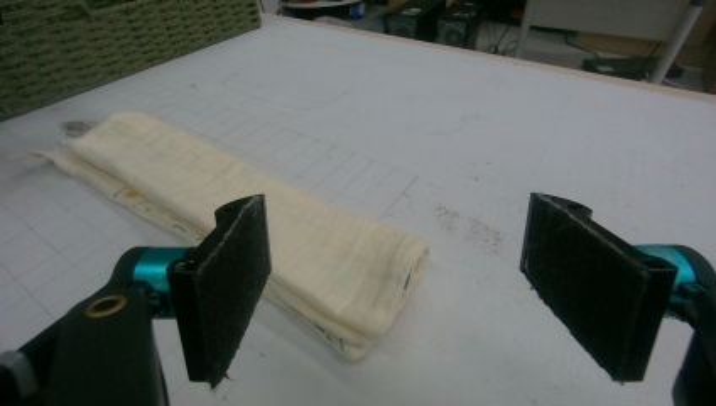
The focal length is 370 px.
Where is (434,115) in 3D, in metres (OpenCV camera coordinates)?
(0.074, -0.083, 0.353)

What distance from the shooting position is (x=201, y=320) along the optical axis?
6.8 cm

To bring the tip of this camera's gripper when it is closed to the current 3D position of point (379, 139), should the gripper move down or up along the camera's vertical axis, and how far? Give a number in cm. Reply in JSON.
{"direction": "up", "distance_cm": 6.2}

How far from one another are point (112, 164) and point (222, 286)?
0.832ft

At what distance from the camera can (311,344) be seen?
0.183 m

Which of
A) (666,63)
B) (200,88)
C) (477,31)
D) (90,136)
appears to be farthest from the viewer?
(477,31)

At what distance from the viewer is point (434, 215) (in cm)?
25.0

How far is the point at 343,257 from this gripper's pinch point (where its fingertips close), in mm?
94

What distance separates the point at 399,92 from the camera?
15.43 inches

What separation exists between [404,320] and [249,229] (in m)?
0.125

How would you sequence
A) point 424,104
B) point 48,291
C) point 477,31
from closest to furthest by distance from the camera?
point 48,291
point 424,104
point 477,31

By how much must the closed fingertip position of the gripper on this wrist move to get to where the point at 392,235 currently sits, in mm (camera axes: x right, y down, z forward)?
(11, 12, 92)

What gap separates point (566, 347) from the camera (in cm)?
17.9

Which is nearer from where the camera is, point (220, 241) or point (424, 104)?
point (220, 241)

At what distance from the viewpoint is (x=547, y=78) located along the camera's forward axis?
0.411 metres

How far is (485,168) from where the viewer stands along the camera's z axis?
0.288 meters

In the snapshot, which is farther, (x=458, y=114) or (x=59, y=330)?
(x=458, y=114)

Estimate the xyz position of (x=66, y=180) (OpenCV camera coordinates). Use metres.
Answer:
(-0.231, -0.018, 0.290)

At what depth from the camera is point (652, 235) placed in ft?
0.760

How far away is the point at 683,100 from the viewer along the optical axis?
0.366m

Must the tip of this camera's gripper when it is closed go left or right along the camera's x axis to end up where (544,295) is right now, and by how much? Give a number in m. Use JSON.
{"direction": "right", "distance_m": 0.039}

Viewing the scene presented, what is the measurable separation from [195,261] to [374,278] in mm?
126

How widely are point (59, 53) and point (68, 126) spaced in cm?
9.6

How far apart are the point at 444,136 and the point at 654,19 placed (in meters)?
1.769

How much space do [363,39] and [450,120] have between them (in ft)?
0.811

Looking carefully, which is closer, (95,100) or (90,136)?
(90,136)

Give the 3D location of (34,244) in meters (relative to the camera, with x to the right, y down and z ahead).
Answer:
(-0.211, 0.028, 0.238)
